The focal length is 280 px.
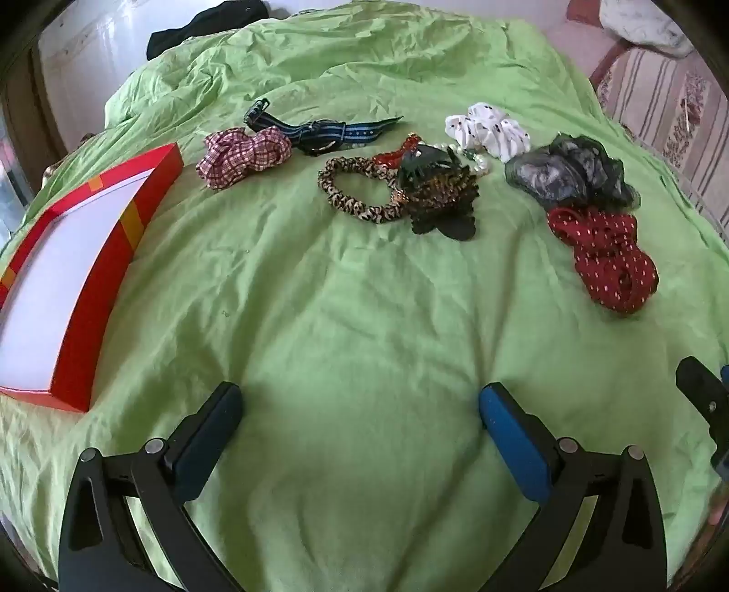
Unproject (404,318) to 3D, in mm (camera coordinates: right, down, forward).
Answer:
(17, 6, 113)

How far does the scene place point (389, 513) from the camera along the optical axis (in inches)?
2.65

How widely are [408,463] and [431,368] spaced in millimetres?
36

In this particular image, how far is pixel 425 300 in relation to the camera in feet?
0.392

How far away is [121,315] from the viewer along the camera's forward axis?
0.118 m

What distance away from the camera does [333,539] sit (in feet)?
0.203

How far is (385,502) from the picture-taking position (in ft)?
0.229

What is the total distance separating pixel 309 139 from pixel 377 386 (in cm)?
22.2

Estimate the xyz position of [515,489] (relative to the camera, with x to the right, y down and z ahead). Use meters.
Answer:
(0.053, 0.064, 0.071)

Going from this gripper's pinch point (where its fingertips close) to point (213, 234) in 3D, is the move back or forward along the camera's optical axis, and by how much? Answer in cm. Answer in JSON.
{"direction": "forward", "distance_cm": 2.3}

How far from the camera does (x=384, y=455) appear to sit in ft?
0.261

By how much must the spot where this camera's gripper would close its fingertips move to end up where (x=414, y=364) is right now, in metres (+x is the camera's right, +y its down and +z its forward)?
(0.019, -0.013, -0.031)

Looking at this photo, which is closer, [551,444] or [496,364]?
[551,444]

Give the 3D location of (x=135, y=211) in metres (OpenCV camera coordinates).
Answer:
(-0.167, -0.069, 0.147)

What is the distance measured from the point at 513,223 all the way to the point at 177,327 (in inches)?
7.64

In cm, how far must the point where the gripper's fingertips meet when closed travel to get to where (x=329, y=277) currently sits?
5.0

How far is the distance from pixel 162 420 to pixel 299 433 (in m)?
0.059

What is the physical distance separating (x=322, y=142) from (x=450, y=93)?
0.943 ft

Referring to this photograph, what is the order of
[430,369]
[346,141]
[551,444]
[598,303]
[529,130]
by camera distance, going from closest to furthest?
[551,444] < [430,369] < [598,303] < [346,141] < [529,130]

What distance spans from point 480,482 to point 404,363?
0.052 metres

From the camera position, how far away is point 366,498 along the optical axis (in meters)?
0.071

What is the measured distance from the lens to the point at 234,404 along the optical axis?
0.089 metres

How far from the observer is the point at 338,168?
173 millimetres

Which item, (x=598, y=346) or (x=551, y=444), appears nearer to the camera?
(x=551, y=444)

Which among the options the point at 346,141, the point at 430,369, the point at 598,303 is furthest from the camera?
the point at 346,141

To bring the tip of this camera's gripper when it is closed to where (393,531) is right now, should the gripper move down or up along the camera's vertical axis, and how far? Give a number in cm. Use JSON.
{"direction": "down", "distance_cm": 3.4}

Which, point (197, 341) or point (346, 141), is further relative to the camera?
point (346, 141)
